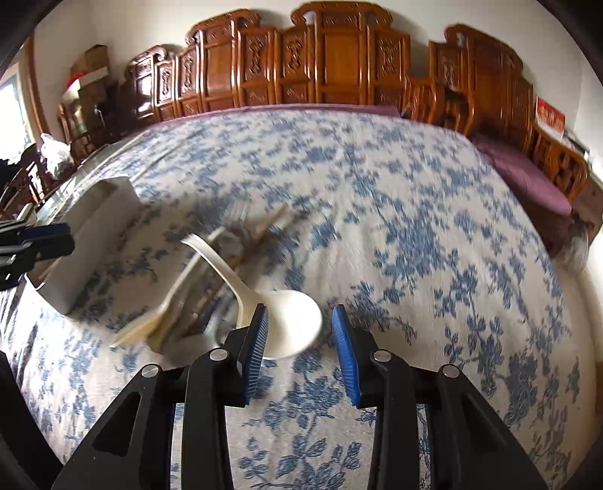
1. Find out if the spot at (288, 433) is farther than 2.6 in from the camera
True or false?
True.
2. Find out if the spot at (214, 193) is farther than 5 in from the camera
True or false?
True.
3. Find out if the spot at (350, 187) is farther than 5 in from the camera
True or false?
True.
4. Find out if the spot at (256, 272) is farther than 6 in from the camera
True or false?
True.
